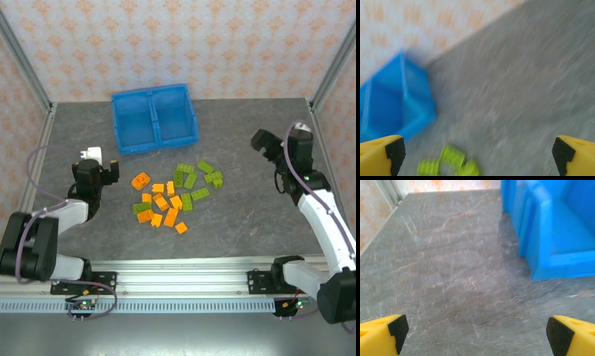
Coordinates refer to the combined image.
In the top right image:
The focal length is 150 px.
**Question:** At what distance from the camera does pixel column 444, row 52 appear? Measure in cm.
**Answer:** approximately 55.2 centimetres

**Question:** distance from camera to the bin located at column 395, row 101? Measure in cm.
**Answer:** approximately 51.7 centimetres

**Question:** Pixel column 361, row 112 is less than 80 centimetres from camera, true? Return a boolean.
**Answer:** true

